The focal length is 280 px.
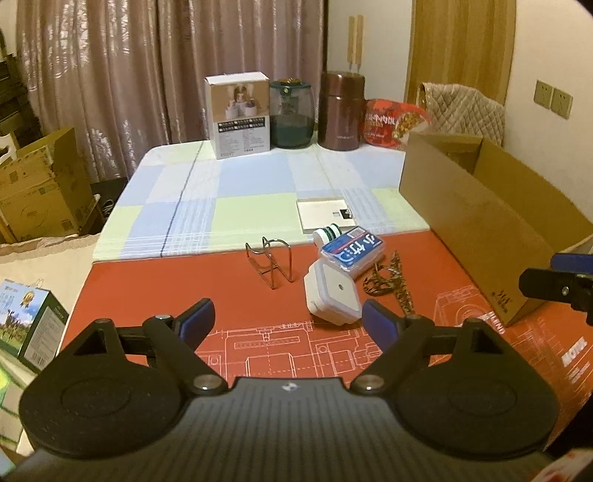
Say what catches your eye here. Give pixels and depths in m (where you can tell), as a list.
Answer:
- white square container [333, 296]: 0.272 m
- blue-labelled plastic case [352, 252]: 0.346 m
- wire stand [270, 261]

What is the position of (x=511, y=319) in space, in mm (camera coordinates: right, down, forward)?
(285, 107, 261)

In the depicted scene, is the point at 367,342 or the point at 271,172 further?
the point at 271,172

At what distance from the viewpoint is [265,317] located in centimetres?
30.5

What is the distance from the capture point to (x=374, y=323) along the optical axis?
0.12 meters

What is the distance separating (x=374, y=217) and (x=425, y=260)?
116 mm

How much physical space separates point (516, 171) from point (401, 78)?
0.48 meters

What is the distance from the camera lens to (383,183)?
1.770ft

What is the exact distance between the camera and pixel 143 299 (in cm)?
31.7

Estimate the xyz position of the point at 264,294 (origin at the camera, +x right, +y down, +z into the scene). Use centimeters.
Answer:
(-3.1, 6.9, 33.1)

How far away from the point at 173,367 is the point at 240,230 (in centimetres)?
36.2

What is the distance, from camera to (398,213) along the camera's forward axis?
1.508 feet

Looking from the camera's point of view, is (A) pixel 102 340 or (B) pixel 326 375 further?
(B) pixel 326 375

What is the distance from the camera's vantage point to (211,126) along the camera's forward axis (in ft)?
1.91

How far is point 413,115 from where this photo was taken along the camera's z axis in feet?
2.04

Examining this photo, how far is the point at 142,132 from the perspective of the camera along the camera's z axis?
53.00 inches

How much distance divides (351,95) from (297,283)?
468mm

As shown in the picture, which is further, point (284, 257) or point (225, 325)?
point (284, 257)
